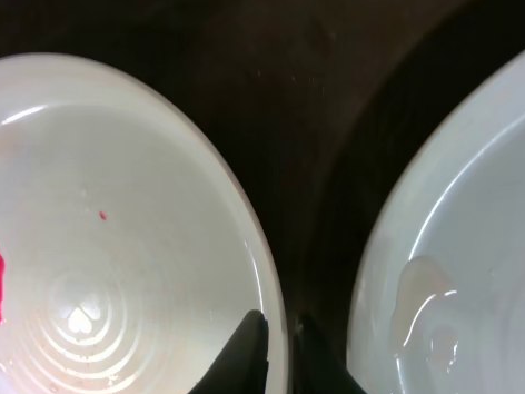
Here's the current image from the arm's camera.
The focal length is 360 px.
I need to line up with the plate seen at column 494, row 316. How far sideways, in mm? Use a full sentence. The sideways correction needed to align the end effector with the plate seen at column 494, row 316 is 62 millimeters right.
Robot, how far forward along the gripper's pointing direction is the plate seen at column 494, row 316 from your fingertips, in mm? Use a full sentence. The along-axis distance from the fingertips to the plate seen at column 494, row 316 works out to 8 millimeters.
